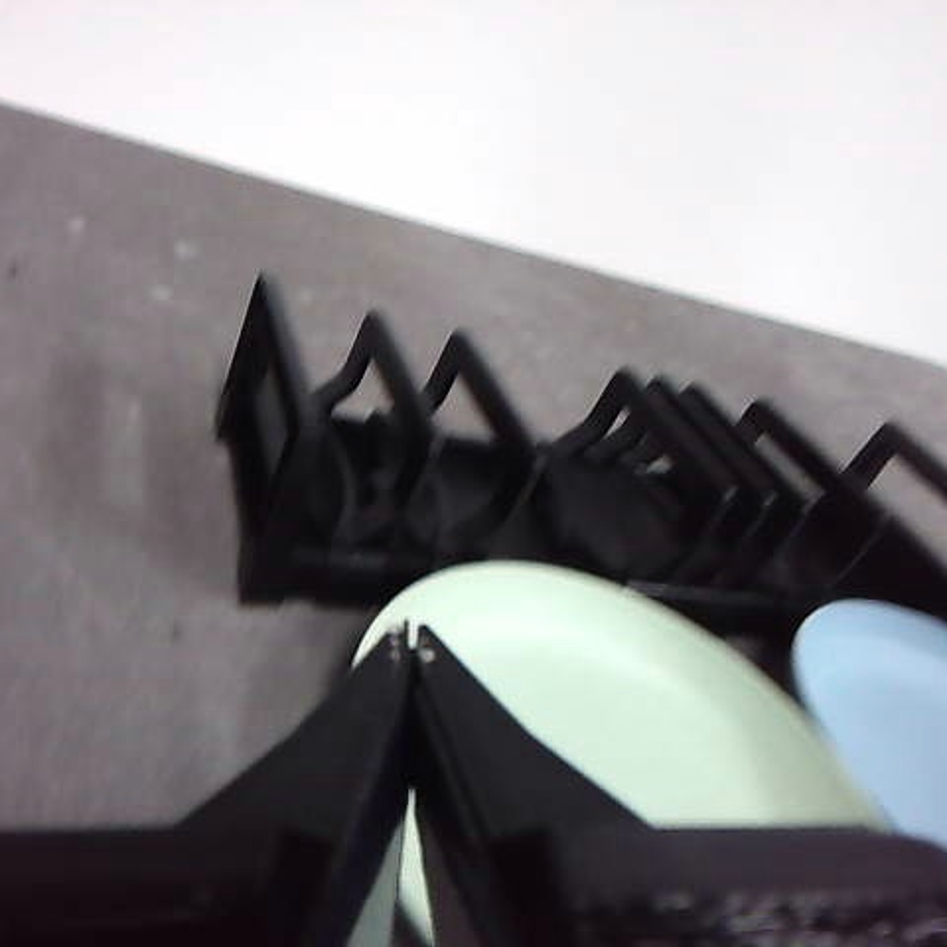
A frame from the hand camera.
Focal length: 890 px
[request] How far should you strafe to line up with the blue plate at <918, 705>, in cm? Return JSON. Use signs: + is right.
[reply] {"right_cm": 24.6}
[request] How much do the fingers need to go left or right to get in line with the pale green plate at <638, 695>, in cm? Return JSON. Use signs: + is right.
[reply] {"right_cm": 9.3}
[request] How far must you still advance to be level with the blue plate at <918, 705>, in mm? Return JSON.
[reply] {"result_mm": 255}
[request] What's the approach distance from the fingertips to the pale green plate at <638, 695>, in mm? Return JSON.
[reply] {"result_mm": 196}
